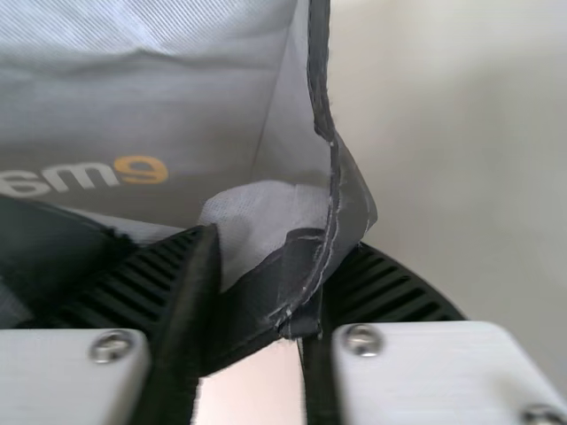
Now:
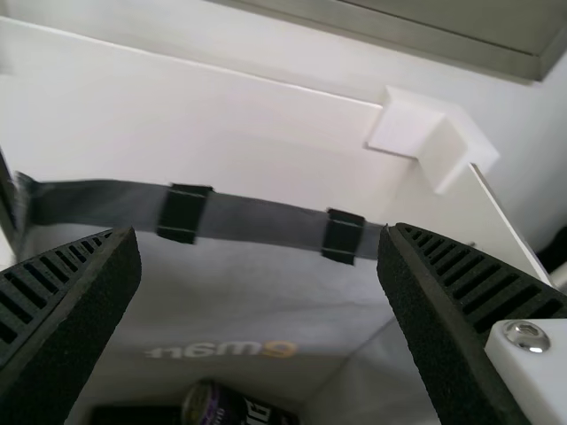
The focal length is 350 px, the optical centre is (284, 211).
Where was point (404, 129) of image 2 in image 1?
out of view
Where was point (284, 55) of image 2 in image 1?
out of view
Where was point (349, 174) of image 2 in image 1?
out of view
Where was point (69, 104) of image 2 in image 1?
out of view
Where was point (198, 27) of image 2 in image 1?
out of view
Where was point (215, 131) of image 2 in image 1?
out of view
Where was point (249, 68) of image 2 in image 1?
out of view
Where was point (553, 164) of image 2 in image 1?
out of view
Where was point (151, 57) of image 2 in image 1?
out of view
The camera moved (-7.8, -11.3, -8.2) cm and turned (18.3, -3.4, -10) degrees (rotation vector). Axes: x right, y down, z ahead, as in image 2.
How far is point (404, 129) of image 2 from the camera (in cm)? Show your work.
In image 1: out of view, so can't triangulate
Depth: about 37.8 cm
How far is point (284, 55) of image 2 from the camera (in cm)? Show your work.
In image 1: out of view, so can't triangulate
Depth: about 48.9 cm
